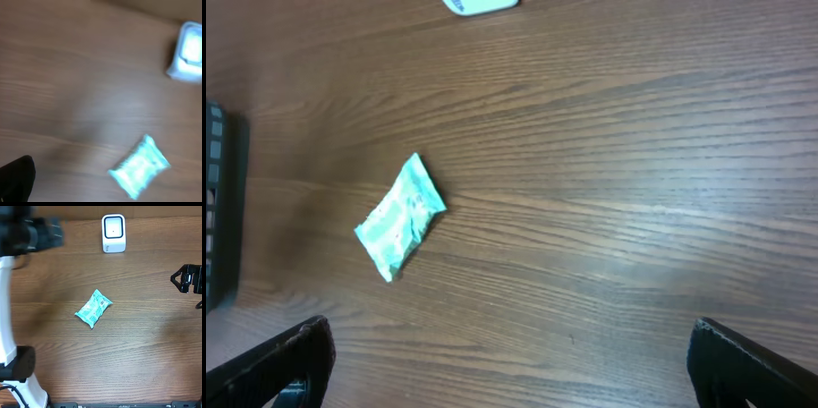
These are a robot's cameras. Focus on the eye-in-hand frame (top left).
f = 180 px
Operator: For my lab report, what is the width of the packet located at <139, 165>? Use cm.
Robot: 8.4 centimetres
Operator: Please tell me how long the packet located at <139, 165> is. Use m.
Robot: 0.126 metres
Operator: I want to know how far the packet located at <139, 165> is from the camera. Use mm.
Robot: 436 millimetres
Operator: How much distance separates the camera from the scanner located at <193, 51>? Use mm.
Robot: 449 millimetres
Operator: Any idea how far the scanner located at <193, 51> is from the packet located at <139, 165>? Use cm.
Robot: 30.6 centimetres
